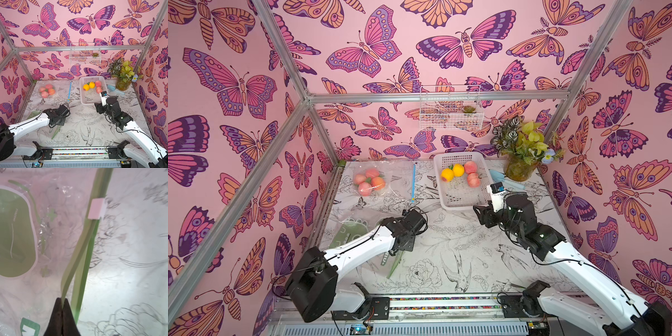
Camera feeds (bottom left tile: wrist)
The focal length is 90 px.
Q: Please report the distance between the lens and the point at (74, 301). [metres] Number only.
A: 0.163
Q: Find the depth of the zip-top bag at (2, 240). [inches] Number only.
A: 5.5
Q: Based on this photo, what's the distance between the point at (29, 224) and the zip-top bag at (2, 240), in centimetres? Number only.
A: 5.9
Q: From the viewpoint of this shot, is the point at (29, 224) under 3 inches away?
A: No
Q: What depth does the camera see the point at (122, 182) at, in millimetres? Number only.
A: 143
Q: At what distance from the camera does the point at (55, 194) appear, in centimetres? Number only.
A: 13.7
